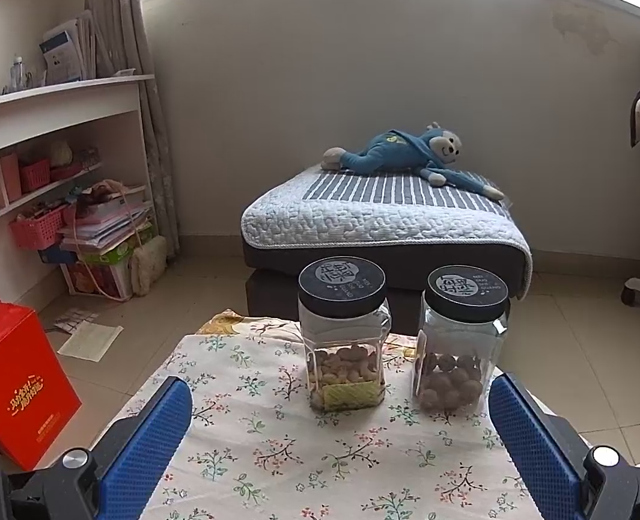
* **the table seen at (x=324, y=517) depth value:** 30 centimeters
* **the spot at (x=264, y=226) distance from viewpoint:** 73 centimeters
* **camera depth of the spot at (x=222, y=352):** 52 centimeters
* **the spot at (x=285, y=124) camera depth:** 119 centimeters
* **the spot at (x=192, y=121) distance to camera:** 124 centimeters
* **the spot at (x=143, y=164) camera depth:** 121 centimeters
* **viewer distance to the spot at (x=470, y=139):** 110 centimeters
